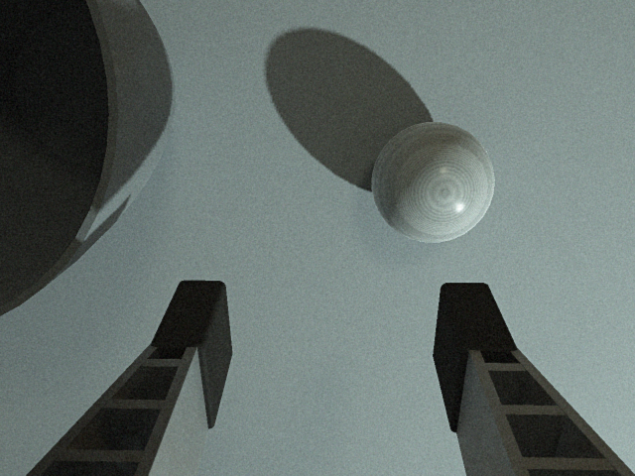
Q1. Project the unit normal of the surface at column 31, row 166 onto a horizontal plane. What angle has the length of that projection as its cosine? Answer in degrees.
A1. 15

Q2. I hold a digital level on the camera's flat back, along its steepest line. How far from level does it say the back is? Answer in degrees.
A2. 15

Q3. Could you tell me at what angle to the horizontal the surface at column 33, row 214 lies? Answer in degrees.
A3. 79

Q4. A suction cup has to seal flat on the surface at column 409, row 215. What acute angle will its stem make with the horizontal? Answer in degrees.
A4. 51

